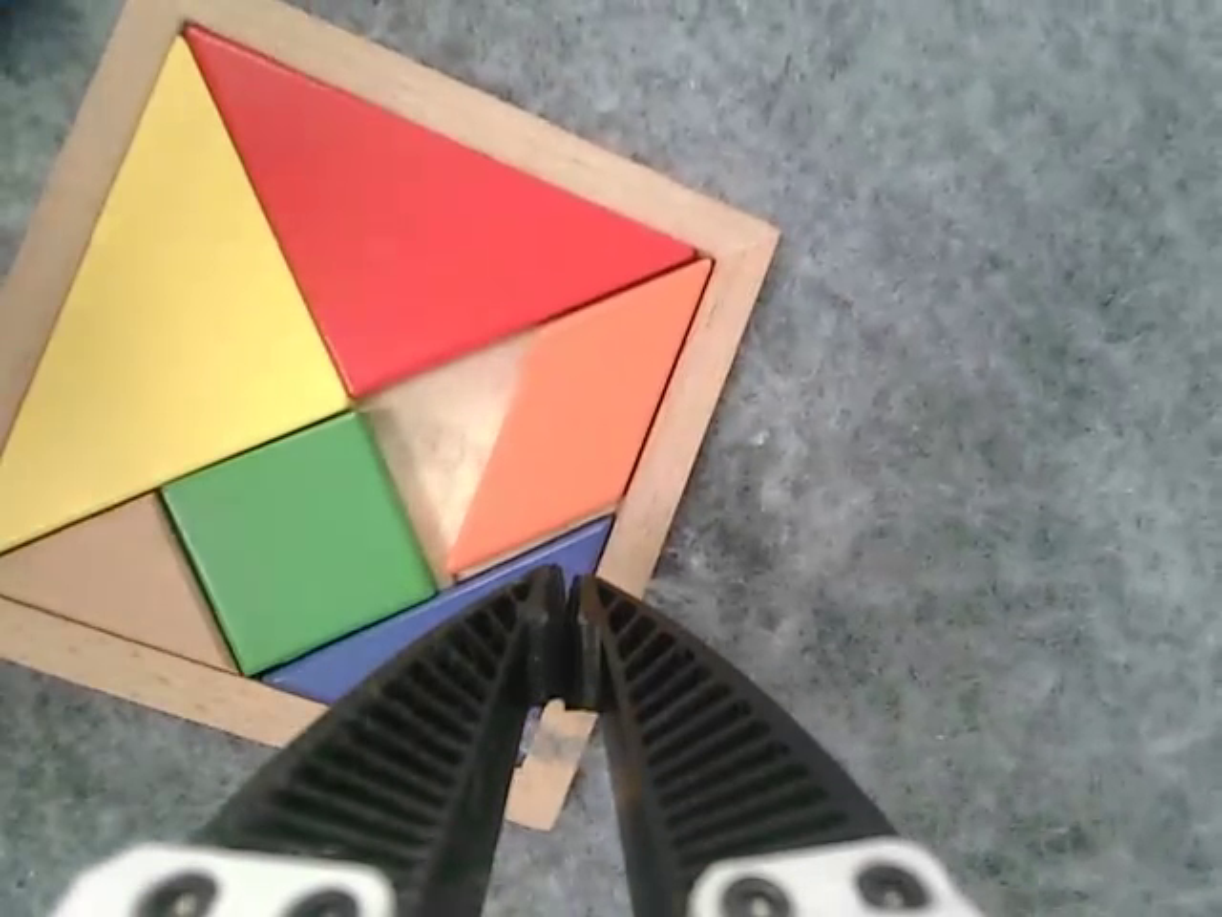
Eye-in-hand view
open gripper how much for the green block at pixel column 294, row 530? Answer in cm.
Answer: 3.5 centimeters.
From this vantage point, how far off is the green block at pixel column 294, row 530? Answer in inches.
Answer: 5.9 inches.
